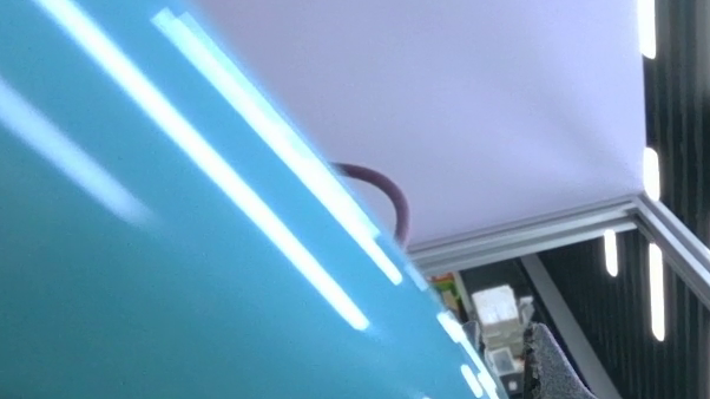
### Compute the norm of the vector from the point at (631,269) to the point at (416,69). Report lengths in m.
3.74 metres

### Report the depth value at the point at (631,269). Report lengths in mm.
4162 millimetres

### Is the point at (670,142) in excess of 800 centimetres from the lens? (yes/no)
No

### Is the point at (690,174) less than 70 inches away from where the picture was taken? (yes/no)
No

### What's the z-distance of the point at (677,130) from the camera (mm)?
3355 millimetres

